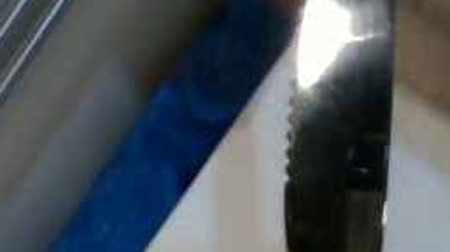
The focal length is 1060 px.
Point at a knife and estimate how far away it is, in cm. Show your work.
Pixel: (347, 23)
Edge pixels: (295, 87), (391, 93)
Size in pixels = sqrt((391 - 295)^2 + (93 - 87)^2) = 96 px
Real size ≈ 1.3 cm
Distance from the camera = focal length * real size / size in pixels = 1060 * 1.3 / 96 = 14.4 cm
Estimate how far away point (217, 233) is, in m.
0.41
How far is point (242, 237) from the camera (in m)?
0.41
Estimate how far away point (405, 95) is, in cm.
39.4
